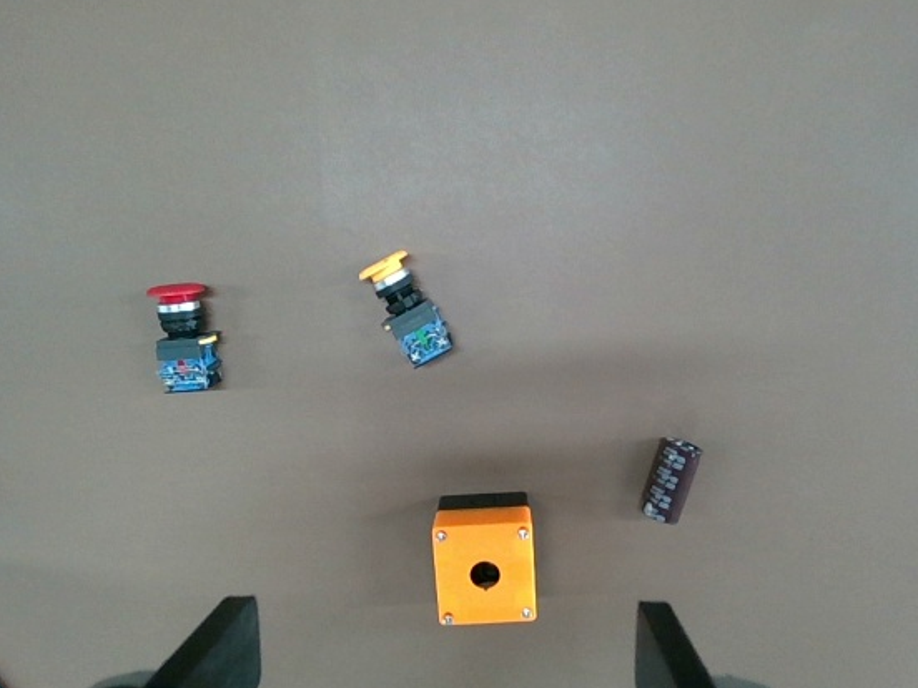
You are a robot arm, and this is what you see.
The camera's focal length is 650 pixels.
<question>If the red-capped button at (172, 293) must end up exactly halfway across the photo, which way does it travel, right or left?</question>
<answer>right</answer>
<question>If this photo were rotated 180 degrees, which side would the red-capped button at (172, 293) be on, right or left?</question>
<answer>right</answer>
